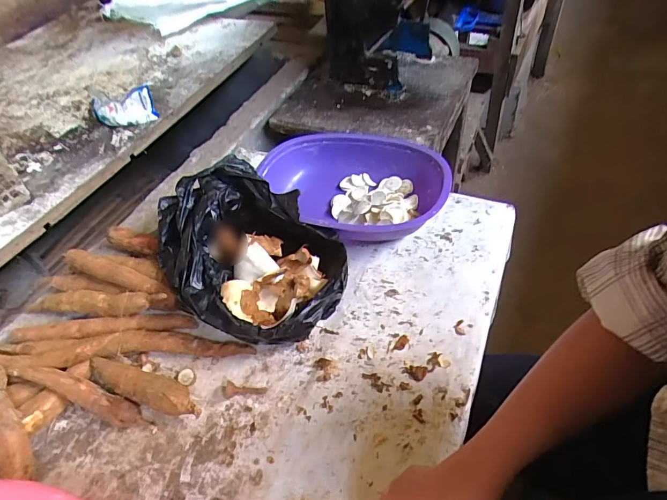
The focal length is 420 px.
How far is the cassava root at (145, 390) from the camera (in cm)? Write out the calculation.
Endpoints: (92, 368), (200, 410)
True size: about 14.3 cm
Size in pixels = sqrt((200 - 92)^2 + (410 - 368)^2) = 116 px
Distance = focal length * true size / size in pixels = 420 * 14.3 / 116 = 51.8 cm
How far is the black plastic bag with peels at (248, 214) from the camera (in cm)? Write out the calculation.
Endpoints: (156, 254), (347, 254)
True size: about 26.5 cm
Size in pixels = 347 - 156 = 191 px
Distance = focal length * true size / size in pixels = 420 * 26.5 / 191 = 58.3 cm
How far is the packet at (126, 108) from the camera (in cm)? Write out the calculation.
Endpoints: (93, 114), (153, 101)
True size: about 13.1 cm
Size in pixels = sqrt((153 - 93)^2 + (114 - 101)^2) = 61 px
Distance = focal length * true size / size in pixels = 420 * 13.1 / 61 = 90.2 cm
